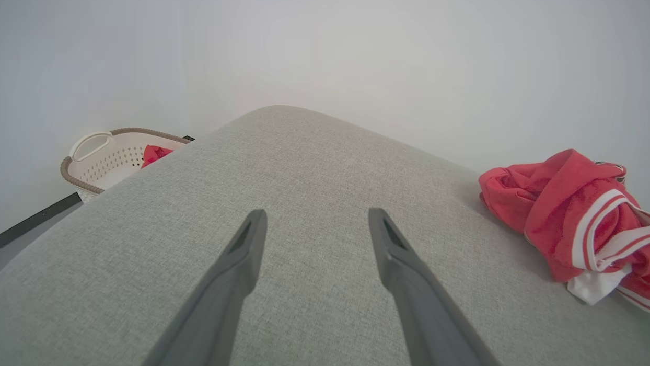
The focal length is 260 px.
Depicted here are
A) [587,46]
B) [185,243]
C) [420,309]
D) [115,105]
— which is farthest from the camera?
[115,105]

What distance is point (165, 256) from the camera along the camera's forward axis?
0.629 ft

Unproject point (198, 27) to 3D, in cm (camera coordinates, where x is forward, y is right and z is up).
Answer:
(64.4, -33.2, 40.7)

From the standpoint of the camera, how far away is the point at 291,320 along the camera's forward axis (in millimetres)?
184

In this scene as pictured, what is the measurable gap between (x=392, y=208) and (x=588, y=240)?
0.575ft

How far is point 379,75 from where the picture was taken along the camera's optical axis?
572mm

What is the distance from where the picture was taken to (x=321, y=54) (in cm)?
58.5

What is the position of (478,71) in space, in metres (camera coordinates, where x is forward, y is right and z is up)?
(0.513, 0.312, 0.227)

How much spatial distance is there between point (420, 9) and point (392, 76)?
5.29 inches

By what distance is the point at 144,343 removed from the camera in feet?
0.484

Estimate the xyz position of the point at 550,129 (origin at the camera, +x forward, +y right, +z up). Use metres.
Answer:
(0.536, 0.483, 0.114)

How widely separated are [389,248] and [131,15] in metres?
0.754

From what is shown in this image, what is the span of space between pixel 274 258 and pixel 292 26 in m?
0.551

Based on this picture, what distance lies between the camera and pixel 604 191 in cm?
22.4

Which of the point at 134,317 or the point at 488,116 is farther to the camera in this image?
the point at 488,116

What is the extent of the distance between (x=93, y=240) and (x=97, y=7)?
0.559 meters

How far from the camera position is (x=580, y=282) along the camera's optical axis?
0.806 feet

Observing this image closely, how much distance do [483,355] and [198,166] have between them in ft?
0.962

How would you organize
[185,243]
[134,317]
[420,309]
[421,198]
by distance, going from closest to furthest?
[420,309]
[134,317]
[185,243]
[421,198]

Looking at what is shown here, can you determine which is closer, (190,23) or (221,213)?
(221,213)

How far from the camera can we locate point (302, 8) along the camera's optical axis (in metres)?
0.543

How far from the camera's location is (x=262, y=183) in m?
0.278
